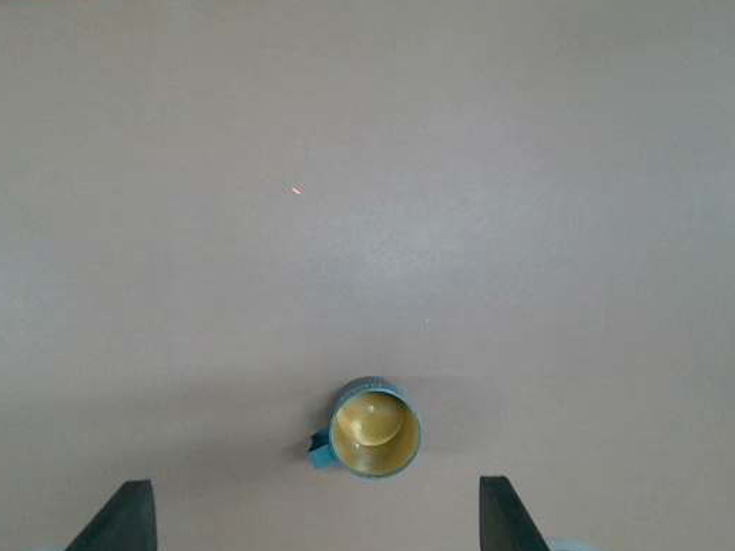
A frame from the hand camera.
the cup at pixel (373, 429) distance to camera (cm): 57
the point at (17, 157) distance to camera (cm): 57
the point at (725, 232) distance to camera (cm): 60
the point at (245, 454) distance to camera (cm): 57
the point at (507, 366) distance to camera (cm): 58
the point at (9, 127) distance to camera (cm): 57
